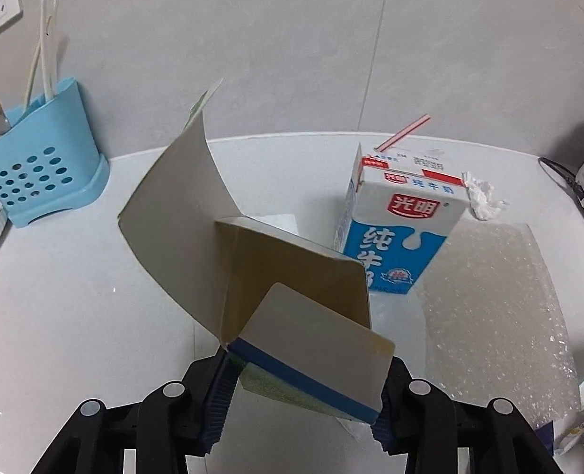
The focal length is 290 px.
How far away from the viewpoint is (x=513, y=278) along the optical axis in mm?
235

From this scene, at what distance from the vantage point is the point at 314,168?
30.9 cm

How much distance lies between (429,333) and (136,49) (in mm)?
377

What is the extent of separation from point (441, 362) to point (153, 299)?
230 millimetres

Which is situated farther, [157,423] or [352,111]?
[352,111]

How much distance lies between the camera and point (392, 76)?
295mm

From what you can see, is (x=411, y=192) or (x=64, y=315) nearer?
(x=411, y=192)

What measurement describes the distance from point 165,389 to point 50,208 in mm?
312

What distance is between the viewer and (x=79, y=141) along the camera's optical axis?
234 millimetres

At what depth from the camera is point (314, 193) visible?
28.5 cm

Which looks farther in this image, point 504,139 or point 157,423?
point 504,139

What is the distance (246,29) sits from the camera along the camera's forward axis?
23.3 centimetres

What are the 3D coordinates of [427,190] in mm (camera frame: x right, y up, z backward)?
(71, 26, -141)

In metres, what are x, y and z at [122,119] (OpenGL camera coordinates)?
(-0.197, 0.143, -0.279)

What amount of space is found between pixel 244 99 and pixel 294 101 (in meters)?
0.057

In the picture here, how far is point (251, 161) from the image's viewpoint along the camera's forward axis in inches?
12.27

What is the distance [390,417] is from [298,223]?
0.673 ft

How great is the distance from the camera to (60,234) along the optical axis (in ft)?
0.801

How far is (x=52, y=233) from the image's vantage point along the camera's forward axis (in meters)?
0.245

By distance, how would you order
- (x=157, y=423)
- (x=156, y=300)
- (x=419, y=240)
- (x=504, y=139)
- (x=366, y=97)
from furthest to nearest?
(x=504, y=139) > (x=366, y=97) > (x=156, y=300) > (x=419, y=240) > (x=157, y=423)

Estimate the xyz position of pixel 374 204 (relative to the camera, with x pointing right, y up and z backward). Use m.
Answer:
(0.045, 0.018, -0.153)

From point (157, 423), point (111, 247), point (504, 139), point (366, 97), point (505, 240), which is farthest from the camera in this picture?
point (504, 139)

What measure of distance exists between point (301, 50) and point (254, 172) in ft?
0.472
